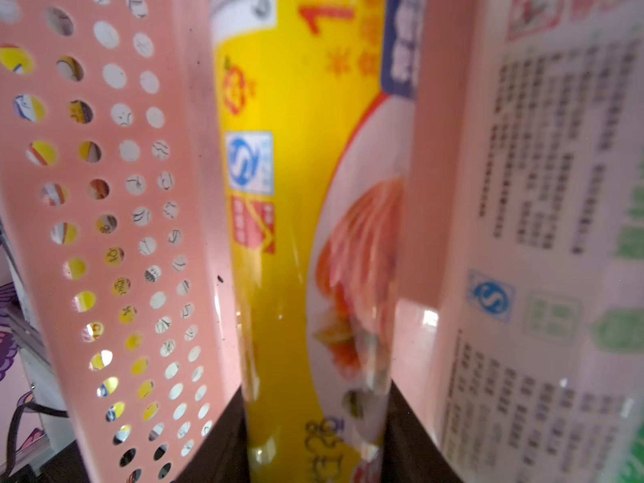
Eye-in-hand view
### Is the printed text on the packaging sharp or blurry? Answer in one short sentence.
The printed text is blurry.

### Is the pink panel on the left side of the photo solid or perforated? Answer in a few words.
Perforated with holes

### What's the range from the camera to pixel [130, 464]?
about 148 mm

### How far away from the viewer does pixel [393, 467] sit?
about 69 mm

### Range to the yellow plastic wrap roll located at [292, 210]?
about 51 mm

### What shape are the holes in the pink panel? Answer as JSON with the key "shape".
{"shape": "round"}

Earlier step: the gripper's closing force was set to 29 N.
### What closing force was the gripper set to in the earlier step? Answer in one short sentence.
The gripper's closing force was set to 29 N.

### Estimate the true distance between pixel [191, 381] and the yellow plastic wrap roll located at [292, 210].
about 172 mm

